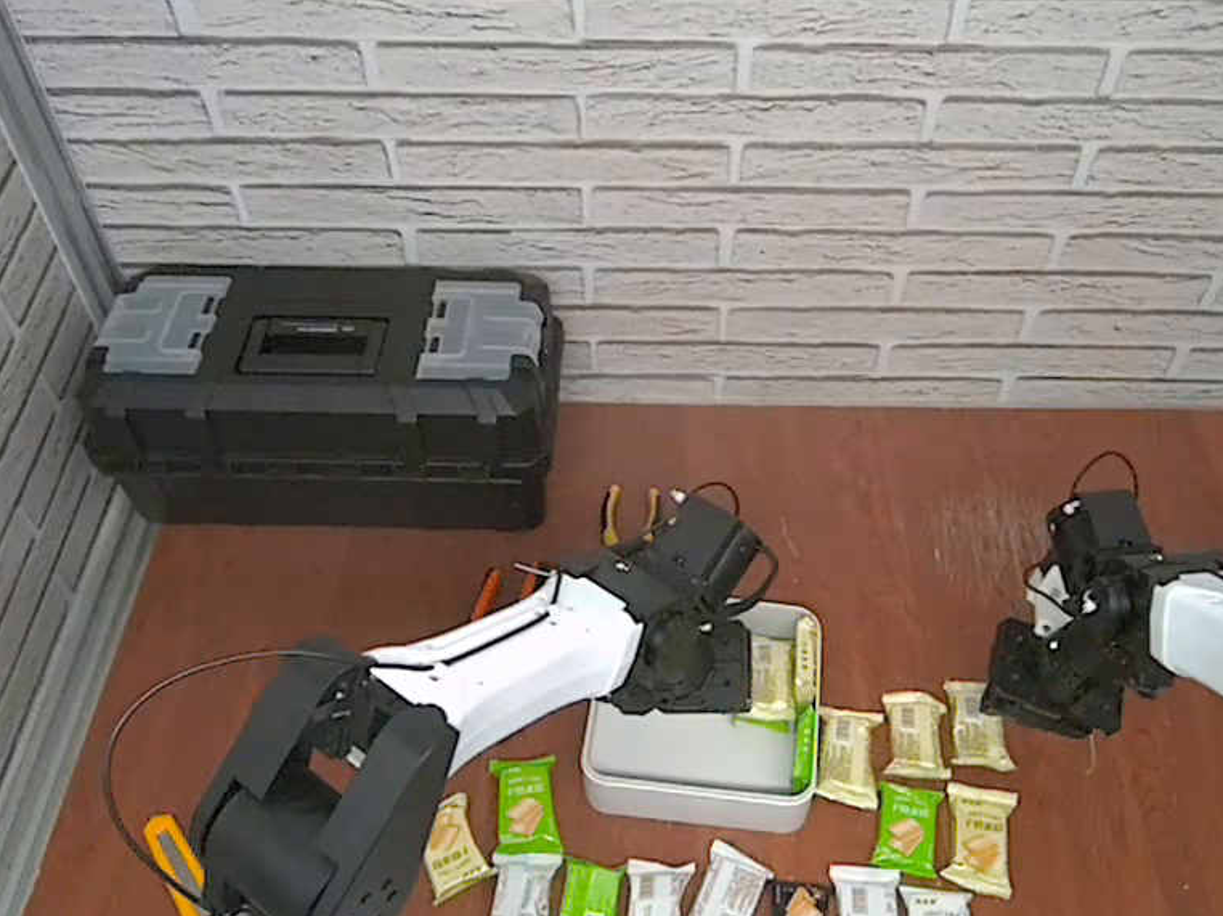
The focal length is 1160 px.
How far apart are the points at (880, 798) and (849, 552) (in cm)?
26.1
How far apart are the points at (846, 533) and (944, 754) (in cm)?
25.6
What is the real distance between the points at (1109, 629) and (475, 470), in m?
0.548
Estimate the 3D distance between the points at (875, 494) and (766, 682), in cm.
27.5
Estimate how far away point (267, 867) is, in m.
0.523
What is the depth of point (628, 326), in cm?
119.2
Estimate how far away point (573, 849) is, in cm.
92.4
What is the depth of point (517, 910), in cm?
87.7
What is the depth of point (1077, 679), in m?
0.827
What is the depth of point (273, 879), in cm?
52.0
